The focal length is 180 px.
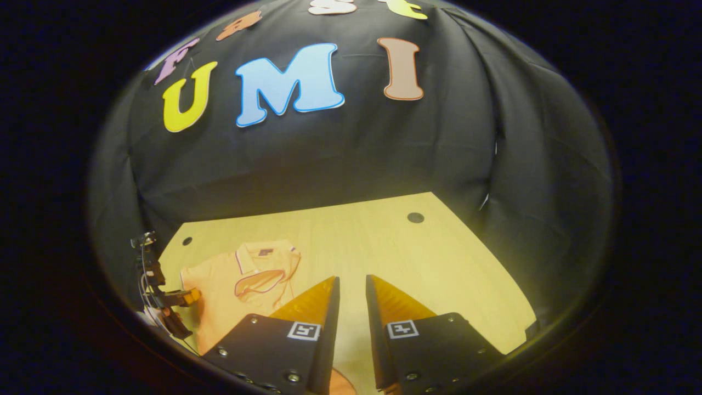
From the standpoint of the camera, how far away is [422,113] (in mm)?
492

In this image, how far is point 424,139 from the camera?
54.0cm

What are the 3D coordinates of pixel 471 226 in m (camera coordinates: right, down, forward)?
(0.536, 0.123, 0.649)

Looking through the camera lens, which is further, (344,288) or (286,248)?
(286,248)

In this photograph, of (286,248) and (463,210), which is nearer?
(286,248)

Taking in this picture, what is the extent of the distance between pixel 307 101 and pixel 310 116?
0.054m

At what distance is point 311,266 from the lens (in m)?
0.384

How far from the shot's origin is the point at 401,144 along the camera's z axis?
544 mm

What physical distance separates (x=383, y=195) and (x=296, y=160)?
335 millimetres

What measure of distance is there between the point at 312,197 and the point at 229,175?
0.328 m

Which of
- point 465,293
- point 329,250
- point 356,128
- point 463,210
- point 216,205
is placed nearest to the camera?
point 465,293

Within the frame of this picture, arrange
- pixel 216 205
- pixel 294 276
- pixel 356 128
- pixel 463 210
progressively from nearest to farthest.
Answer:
pixel 294 276
pixel 356 128
pixel 216 205
pixel 463 210

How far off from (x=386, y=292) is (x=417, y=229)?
392mm

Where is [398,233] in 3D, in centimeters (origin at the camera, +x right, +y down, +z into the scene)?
(12.8, 9.7, 46.3)

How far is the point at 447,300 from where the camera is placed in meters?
0.256

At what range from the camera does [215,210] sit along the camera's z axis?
1.867 ft

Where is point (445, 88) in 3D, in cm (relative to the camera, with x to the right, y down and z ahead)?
(33.5, -46.3, 43.4)

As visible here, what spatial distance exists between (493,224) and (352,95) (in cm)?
72.5

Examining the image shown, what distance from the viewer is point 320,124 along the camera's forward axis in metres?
0.481

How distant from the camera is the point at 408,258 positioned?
37.9 centimetres

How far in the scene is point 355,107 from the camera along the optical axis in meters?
0.465

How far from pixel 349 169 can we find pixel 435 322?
547mm

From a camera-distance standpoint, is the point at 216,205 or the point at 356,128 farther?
the point at 216,205
